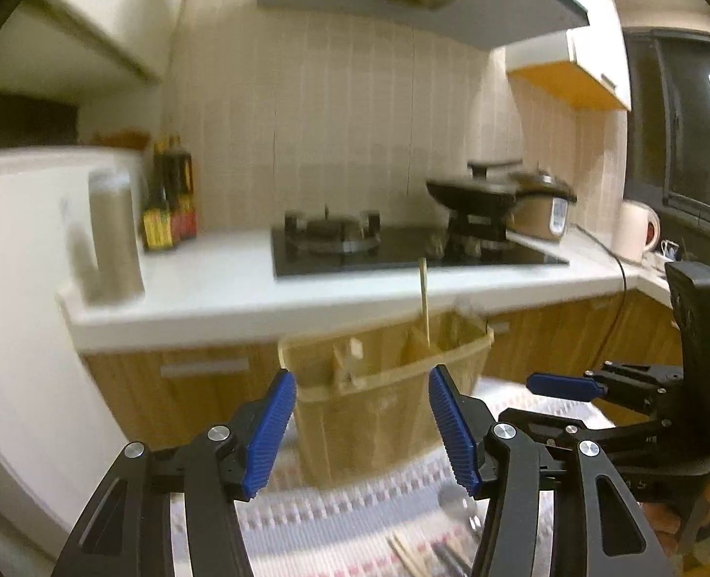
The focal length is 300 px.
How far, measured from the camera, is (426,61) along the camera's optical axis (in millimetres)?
802

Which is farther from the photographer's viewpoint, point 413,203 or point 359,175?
point 413,203

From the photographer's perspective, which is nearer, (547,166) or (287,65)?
(287,65)

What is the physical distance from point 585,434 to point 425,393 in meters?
0.142

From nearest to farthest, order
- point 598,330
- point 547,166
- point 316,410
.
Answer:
point 316,410 < point 598,330 < point 547,166

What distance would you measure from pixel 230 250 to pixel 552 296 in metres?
0.695

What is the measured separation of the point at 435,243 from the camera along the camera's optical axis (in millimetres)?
569

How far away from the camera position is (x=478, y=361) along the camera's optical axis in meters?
0.253

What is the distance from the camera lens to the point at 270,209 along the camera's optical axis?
87.4 centimetres

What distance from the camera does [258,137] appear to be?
30.68 inches

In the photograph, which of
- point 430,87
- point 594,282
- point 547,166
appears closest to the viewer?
point 594,282

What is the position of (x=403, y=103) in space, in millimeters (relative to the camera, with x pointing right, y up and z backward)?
(156, 614, -850)

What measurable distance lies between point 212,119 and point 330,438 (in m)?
0.891

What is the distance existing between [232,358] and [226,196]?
607 mm

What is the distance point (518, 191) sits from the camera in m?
0.611

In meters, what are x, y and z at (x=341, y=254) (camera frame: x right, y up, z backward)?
(-0.027, 0.067, -0.582)

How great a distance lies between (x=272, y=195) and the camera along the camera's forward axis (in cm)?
86.1

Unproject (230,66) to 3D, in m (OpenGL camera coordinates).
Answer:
(-0.377, 0.666, -0.660)

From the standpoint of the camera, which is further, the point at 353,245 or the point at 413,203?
the point at 413,203

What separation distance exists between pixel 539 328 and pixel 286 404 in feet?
2.108

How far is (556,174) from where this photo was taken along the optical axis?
3.693ft

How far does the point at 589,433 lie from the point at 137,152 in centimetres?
88.5

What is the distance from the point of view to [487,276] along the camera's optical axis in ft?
1.703
